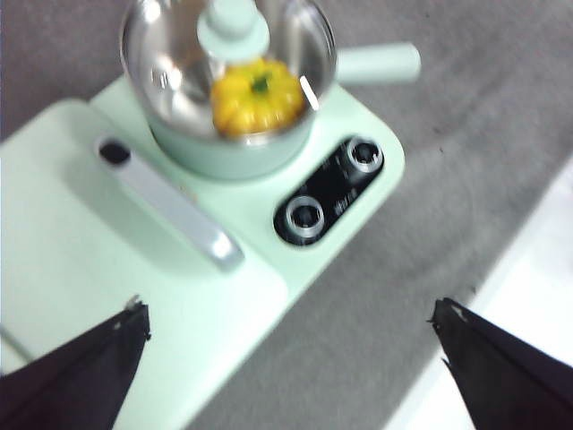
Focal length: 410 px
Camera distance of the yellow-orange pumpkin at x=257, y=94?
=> Approx. 325 millimetres.
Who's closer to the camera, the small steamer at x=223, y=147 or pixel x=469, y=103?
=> The small steamer at x=223, y=147.
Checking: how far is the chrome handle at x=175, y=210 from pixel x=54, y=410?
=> Approx. 209 millimetres.
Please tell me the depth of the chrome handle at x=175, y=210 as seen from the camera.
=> Approx. 284 millimetres.
